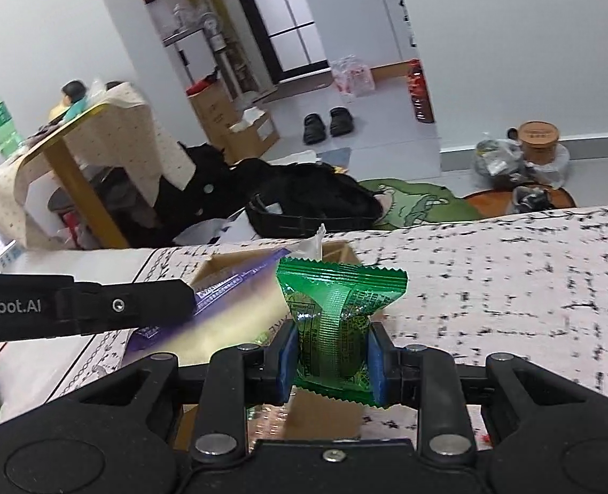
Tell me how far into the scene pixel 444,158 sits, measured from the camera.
129.0 centimetres
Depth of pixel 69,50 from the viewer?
141.4 centimetres
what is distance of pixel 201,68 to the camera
255.3 centimetres
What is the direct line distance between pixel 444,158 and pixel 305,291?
128.7 centimetres
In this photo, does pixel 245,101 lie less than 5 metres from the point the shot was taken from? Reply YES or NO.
YES
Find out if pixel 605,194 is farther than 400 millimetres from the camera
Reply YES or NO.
YES
